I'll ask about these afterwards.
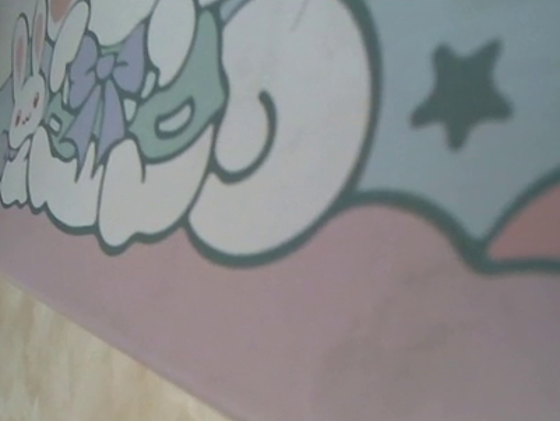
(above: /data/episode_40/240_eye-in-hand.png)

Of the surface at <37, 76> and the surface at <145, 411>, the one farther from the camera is the surface at <145, 411>.
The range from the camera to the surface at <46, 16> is 8.4 cm.
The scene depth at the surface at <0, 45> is 10.2 cm.
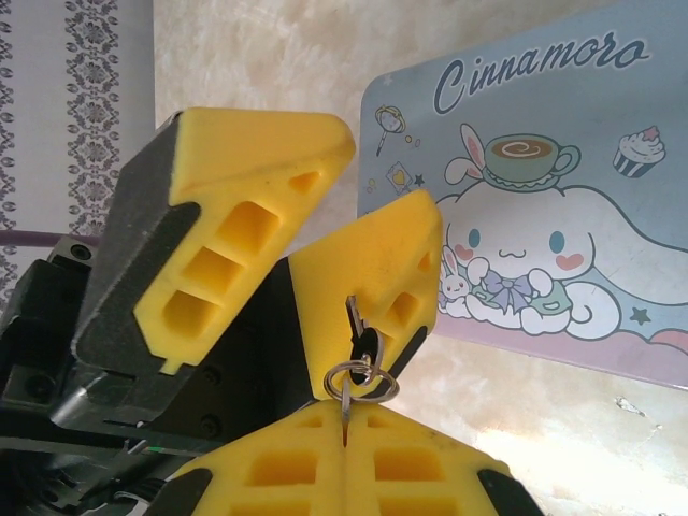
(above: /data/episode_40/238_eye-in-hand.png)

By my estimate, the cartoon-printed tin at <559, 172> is 15.8 cm from the camera.
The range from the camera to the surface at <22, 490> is 13.6 cm.
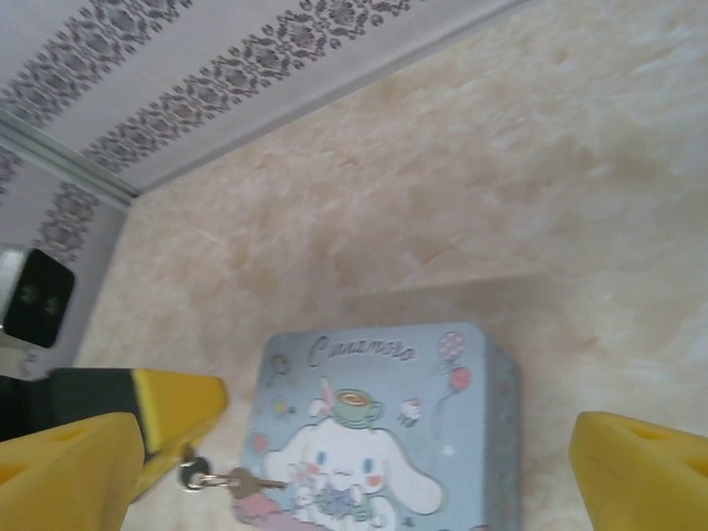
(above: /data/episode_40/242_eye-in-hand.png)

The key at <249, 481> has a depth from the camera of 29.1 cm.
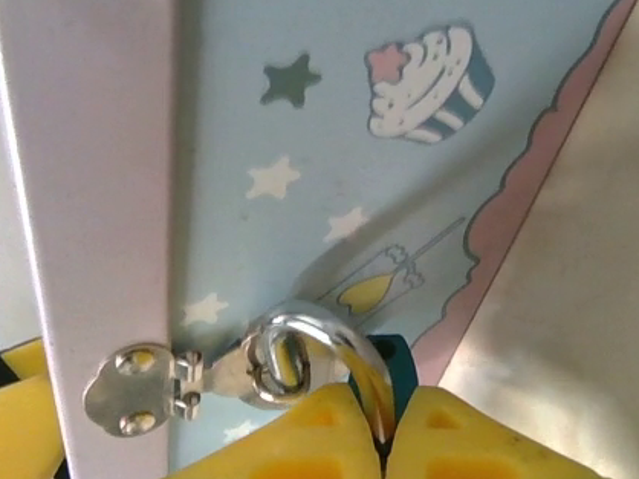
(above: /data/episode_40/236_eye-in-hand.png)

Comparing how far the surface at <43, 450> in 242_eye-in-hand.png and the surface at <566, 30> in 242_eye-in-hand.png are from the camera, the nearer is the surface at <43, 450> in 242_eye-in-hand.png.
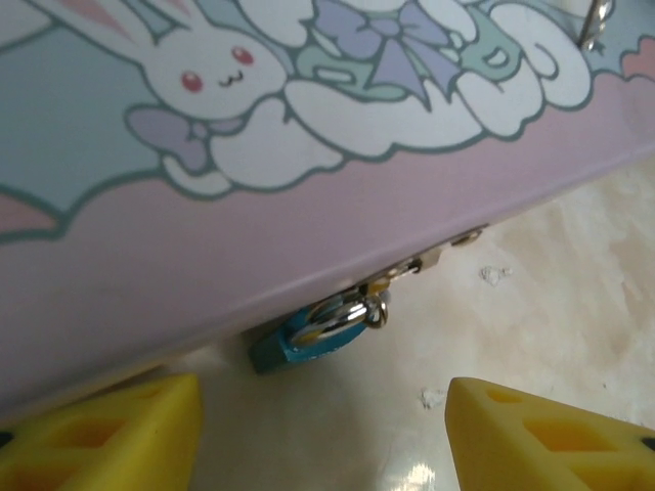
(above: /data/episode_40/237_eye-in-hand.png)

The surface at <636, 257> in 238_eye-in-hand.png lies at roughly 14.2 cm from the camera.
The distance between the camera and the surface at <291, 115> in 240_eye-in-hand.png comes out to 3.9 cm.
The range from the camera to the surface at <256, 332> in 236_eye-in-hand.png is 9.3 cm.
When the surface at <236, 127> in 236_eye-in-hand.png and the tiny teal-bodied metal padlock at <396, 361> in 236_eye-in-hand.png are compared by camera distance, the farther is the tiny teal-bodied metal padlock at <396, 361> in 236_eye-in-hand.png.
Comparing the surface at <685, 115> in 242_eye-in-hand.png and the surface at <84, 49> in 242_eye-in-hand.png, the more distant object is the surface at <84, 49> in 242_eye-in-hand.png.
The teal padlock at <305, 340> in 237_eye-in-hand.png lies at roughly 9.2 cm from the camera.
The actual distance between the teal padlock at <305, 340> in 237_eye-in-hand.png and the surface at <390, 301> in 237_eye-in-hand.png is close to 4.2 cm.
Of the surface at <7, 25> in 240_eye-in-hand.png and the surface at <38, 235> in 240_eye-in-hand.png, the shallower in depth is the surface at <38, 235> in 240_eye-in-hand.png.
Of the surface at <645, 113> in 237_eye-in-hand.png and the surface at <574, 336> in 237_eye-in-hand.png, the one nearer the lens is the surface at <645, 113> in 237_eye-in-hand.png.
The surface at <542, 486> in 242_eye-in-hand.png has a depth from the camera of 25.9 cm.
